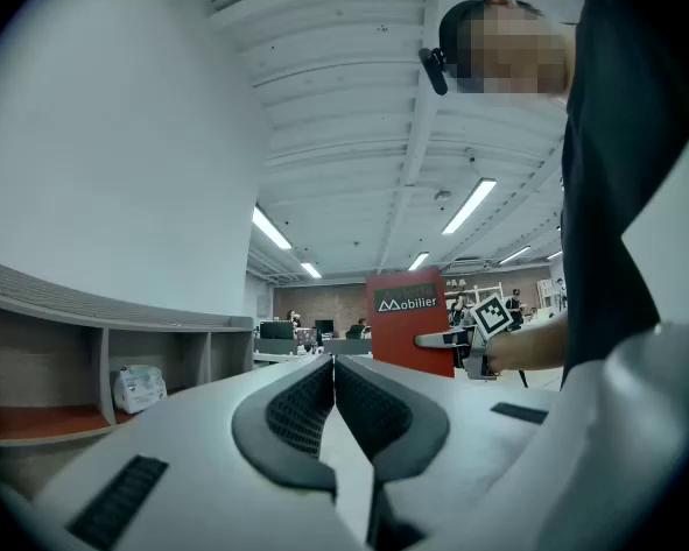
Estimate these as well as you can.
### Does the book near (x=410, y=318) or pixel (x=403, y=174) sit farther from the camera?
Pixel (x=403, y=174).

### Depth estimate for pixel (x=192, y=195), please. Use centimeters.
~50 cm.

### farther from camera: pixel (x=399, y=294) or pixel (x=346, y=248)?
Pixel (x=346, y=248).

